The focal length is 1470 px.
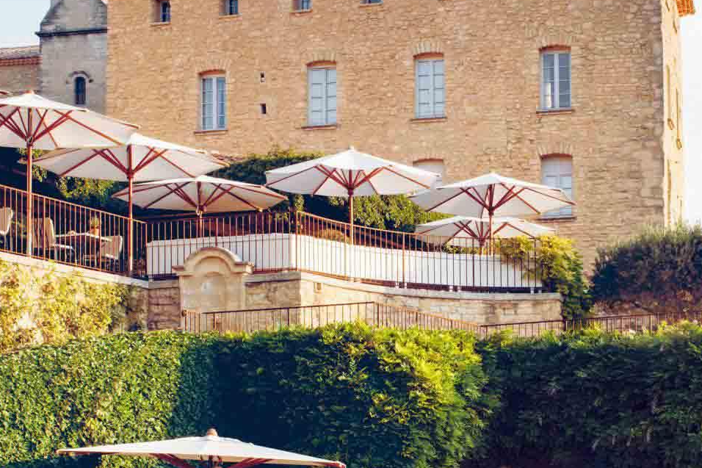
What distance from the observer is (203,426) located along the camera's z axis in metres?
17.6

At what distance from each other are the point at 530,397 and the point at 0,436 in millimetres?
7267

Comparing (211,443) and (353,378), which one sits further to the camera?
(353,378)

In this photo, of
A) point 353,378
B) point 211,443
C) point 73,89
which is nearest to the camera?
point 211,443

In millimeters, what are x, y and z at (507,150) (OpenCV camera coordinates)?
(3478, -1837, 32677)

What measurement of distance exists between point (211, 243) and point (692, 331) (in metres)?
7.62

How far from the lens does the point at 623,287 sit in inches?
1097

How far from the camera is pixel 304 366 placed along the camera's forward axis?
17812 mm

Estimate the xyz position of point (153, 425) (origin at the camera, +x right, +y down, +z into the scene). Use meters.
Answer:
(-2.25, 2.18, 16.63)

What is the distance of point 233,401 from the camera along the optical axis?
59.7 ft

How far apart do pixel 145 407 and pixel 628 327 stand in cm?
1014

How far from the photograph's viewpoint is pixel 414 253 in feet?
79.0

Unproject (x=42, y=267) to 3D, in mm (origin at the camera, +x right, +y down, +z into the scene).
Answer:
(-4041, 434, 19258)

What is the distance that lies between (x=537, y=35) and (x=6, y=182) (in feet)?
42.0

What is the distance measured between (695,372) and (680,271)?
959cm

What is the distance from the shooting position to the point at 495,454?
19354 mm

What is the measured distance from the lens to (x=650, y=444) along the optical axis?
18.1m

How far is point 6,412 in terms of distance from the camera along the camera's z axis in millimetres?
14546

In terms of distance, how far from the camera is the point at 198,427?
17571 millimetres

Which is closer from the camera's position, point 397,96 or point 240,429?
point 240,429

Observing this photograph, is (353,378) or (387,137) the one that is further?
(387,137)

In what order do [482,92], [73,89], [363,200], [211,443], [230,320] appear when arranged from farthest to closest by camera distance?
[73,89] > [482,92] > [363,200] > [230,320] > [211,443]

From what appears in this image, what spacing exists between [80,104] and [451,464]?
23528 mm
